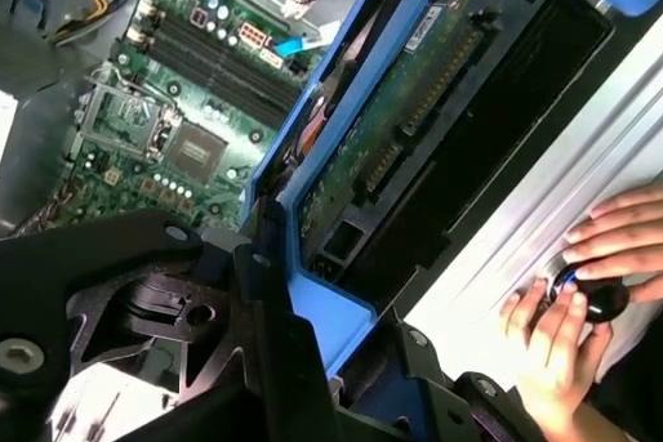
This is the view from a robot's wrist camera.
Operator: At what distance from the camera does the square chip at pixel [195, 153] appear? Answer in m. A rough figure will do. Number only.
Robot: 0.43
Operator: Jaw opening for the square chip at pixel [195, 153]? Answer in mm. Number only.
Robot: 42
